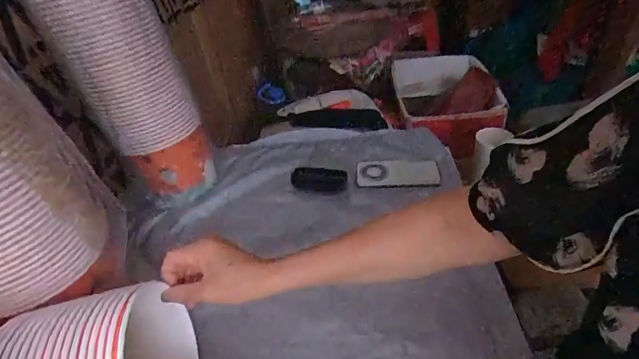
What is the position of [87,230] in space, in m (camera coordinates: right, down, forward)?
(-0.273, 0.060, 0.422)

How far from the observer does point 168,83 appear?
57.0 centimetres

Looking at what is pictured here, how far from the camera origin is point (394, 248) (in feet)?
1.32

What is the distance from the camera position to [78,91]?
0.56m

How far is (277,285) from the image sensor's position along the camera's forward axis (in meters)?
0.40

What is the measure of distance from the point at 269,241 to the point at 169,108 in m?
0.29

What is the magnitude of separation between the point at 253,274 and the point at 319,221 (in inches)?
11.00

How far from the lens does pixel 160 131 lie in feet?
2.03

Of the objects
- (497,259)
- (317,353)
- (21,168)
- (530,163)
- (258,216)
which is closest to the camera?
(530,163)

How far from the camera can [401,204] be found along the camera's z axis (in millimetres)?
670

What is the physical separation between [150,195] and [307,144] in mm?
355

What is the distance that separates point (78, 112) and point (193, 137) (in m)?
0.19

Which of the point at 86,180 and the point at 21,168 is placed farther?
the point at 86,180

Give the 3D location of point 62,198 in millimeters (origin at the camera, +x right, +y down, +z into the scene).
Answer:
(-278, 20, 388)

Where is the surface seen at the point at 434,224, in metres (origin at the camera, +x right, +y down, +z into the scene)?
(0.127, 0.050, 0.396)

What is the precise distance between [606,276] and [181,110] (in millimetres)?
596

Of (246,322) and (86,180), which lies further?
(246,322)

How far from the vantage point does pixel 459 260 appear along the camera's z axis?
0.41 m

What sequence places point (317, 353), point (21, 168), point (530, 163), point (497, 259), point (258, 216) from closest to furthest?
point (530, 163), point (21, 168), point (497, 259), point (317, 353), point (258, 216)

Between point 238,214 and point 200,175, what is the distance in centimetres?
11.2

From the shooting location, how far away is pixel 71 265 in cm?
40.9

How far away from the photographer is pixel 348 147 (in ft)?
2.70

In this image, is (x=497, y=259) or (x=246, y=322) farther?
(x=246, y=322)
